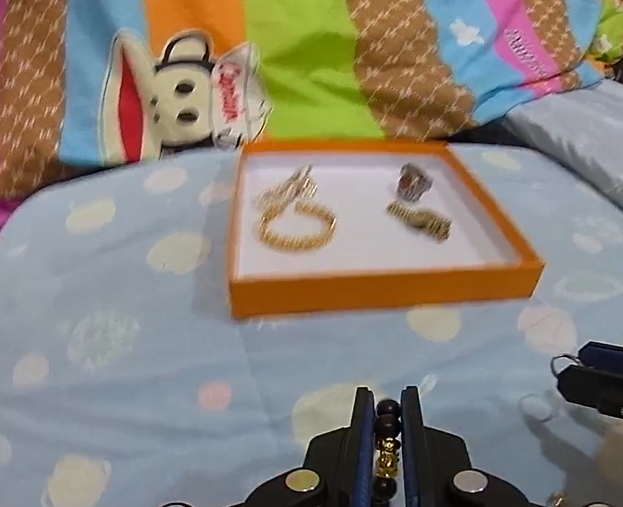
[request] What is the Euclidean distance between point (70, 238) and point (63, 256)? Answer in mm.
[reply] Around 26 millimetres.
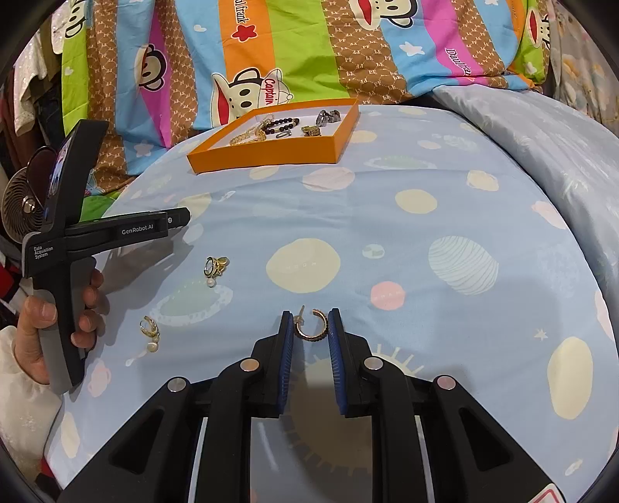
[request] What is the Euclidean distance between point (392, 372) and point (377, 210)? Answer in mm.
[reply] Around 133 millimetres.
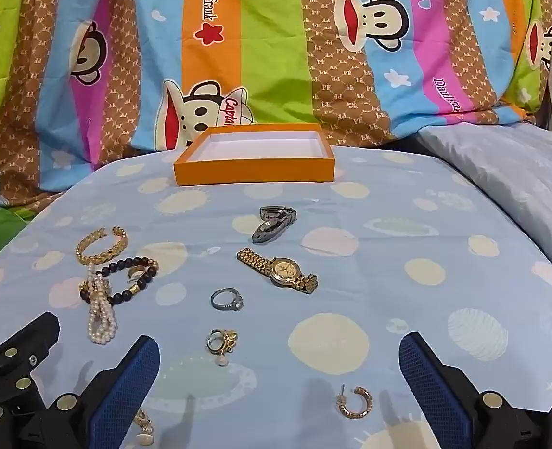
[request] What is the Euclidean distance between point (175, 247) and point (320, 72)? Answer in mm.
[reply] Around 510 millimetres.
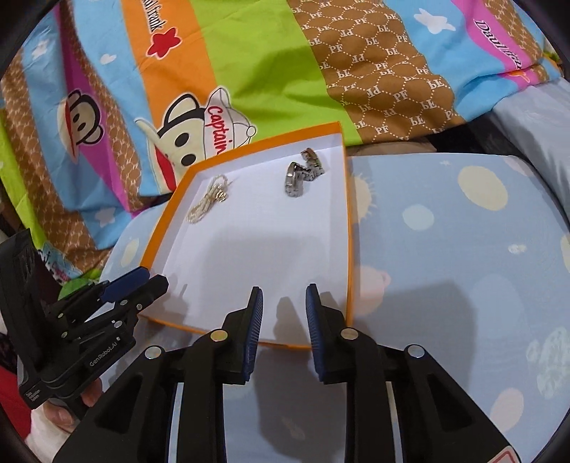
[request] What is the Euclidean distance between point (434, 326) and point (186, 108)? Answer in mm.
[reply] Around 407 millimetres.
